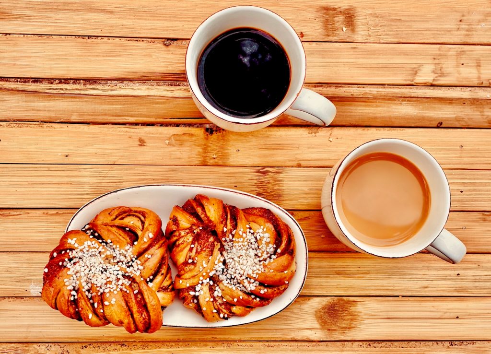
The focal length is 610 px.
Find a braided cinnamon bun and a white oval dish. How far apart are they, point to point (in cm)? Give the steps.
Braided cinnamon bun: at (111, 271), depth ≈ 46.0 cm
White oval dish: at (180, 196), depth ≈ 49.5 cm
Gap across the image ≈ 7.2 cm
Depth gap = 49.5 - 46.0 = 3.5 cm
Straight-line distance = √(gap across the image² + depth gap²) = √(7.2² + 3.5²) = 8.0 cm
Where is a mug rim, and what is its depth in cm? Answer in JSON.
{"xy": [341, 224], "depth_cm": 44.8}
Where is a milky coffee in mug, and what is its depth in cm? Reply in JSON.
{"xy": [390, 202], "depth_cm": 48.0}
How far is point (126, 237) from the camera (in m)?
0.466
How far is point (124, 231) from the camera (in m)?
0.470
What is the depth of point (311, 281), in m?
0.531
